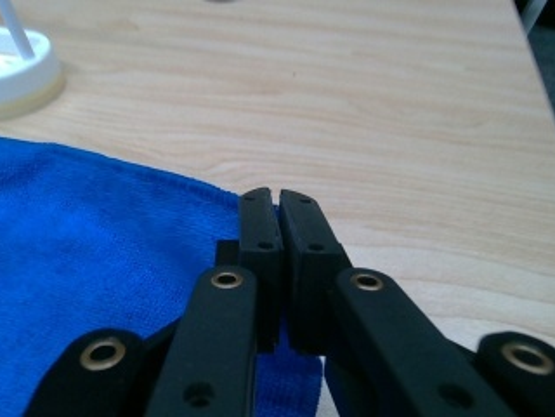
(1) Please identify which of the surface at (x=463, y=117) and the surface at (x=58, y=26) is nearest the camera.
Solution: The surface at (x=463, y=117).
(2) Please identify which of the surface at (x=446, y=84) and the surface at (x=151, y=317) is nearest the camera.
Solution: The surface at (x=151, y=317).
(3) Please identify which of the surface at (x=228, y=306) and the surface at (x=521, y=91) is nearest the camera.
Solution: The surface at (x=228, y=306).
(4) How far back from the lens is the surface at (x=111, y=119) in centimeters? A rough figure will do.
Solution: 22 centimetres.
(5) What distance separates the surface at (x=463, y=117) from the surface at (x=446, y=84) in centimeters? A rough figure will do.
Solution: 3 centimetres.
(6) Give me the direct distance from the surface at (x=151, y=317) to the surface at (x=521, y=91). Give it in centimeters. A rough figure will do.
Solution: 26 centimetres.
